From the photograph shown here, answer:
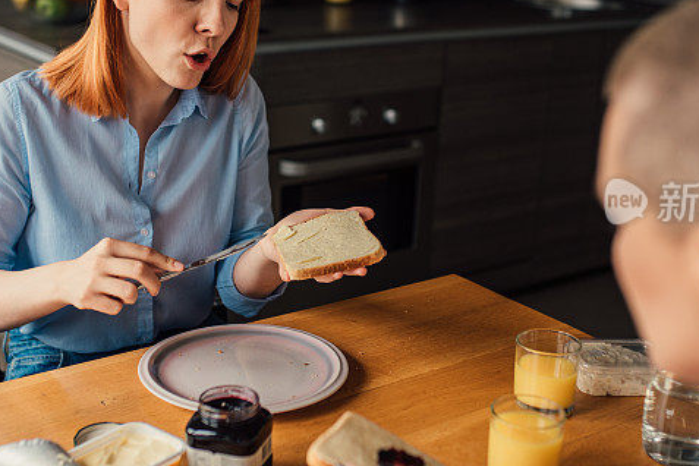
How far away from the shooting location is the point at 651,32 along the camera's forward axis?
65cm

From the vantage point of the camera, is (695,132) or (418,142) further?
(418,142)

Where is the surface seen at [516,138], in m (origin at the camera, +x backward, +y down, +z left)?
(-3.31, -0.32, -0.57)

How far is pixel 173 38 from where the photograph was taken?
1.51 meters

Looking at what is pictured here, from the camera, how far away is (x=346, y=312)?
58.6 inches

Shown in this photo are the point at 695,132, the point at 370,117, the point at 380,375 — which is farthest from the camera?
the point at 370,117

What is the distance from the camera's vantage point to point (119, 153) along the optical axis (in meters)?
1.58

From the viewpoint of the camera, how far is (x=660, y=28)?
64cm

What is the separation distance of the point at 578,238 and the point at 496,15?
90cm

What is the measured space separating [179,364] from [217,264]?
16.4 inches

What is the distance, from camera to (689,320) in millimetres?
659

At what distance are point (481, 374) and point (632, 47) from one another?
72cm

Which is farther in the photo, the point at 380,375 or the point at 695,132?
the point at 380,375

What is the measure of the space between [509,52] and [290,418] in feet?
7.27

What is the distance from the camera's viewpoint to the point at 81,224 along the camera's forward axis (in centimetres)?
157

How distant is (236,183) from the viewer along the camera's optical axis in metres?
1.72

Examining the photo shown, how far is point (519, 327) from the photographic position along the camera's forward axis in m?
1.46

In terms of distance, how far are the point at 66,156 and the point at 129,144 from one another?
0.10 m

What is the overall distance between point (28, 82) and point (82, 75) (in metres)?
0.08

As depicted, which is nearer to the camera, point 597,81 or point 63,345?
point 63,345

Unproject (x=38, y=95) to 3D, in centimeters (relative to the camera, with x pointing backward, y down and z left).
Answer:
(-151, -21, 49)

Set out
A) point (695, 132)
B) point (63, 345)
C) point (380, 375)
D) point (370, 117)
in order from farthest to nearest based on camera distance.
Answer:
point (370, 117) > point (63, 345) > point (380, 375) > point (695, 132)

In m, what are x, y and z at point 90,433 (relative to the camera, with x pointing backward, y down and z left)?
(-1.10, 0.23, 0.29)
